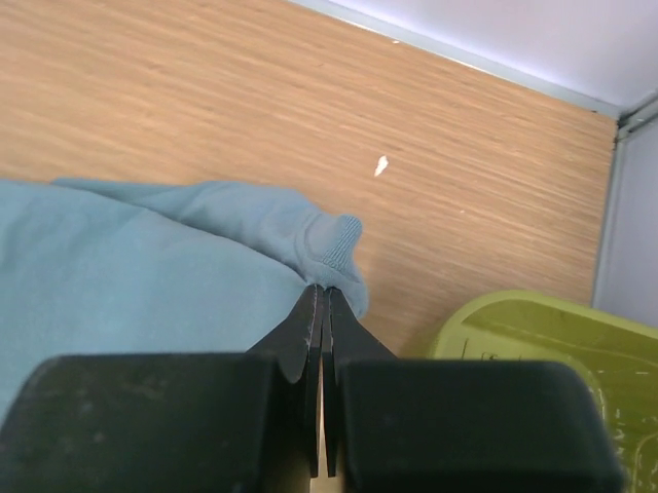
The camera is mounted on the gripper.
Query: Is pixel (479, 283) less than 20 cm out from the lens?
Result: No.
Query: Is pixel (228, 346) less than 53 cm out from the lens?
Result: Yes.
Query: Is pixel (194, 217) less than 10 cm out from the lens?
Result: No.
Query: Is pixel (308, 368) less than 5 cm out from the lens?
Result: No.
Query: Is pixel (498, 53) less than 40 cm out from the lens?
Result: No.
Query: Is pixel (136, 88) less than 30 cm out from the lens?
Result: No.
